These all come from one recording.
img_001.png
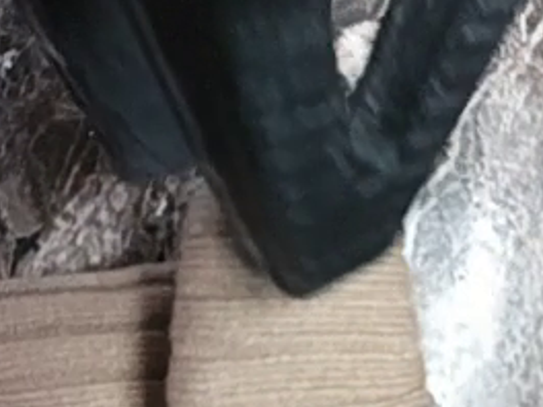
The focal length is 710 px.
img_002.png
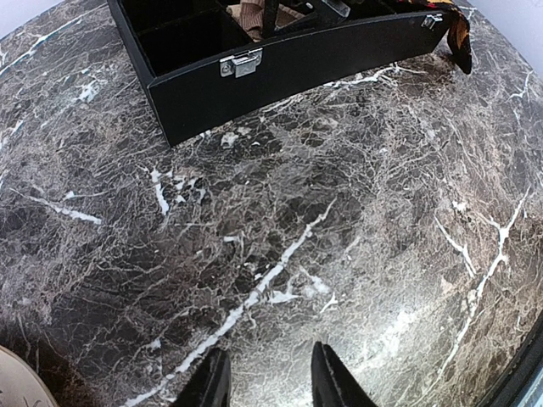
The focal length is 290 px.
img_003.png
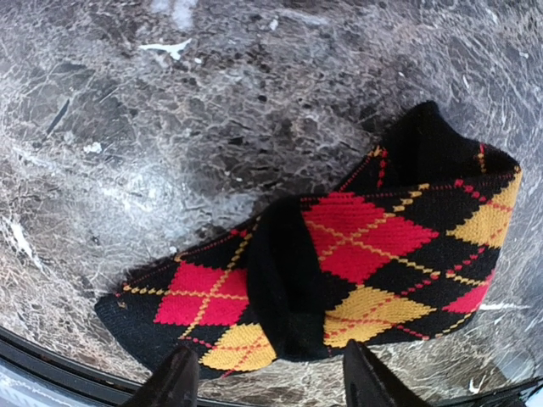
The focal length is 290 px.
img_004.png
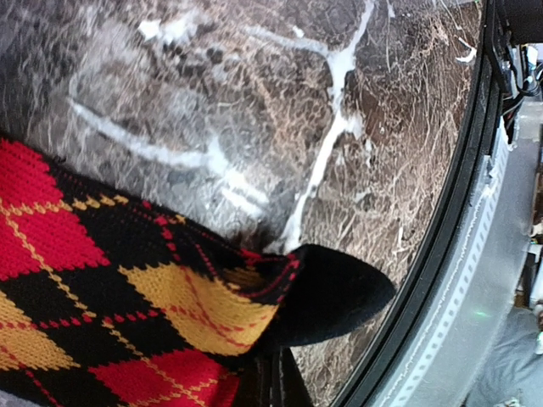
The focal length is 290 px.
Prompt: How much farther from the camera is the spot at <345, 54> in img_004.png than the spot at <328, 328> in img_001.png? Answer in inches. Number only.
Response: 1.2

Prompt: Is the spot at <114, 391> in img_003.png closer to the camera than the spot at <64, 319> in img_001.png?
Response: Nope.

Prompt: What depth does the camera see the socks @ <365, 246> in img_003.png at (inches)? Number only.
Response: 3.8

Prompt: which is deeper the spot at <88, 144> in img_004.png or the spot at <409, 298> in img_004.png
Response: spot at <409, 298> in img_004.png

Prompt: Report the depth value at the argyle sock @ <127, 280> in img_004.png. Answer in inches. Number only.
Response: 2.7

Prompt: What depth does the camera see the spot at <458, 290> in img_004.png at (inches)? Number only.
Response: 8.2

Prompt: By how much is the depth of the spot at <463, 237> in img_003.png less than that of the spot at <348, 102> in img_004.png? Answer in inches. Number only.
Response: 1.2

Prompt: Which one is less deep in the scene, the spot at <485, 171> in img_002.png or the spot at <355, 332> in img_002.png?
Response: spot at <355, 332> in img_002.png

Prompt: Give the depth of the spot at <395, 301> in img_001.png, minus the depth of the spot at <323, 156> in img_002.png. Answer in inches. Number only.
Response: -6.0

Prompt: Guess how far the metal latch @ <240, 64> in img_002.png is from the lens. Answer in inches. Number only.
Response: 6.9

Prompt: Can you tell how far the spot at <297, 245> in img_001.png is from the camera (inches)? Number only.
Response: 2.6

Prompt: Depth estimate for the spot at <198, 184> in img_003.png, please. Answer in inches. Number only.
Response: 4.1

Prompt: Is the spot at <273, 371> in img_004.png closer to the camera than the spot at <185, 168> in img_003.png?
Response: Yep.

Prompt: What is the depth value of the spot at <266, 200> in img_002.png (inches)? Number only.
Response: 8.7

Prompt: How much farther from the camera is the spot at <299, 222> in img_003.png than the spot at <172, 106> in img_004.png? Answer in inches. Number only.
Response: 0.8

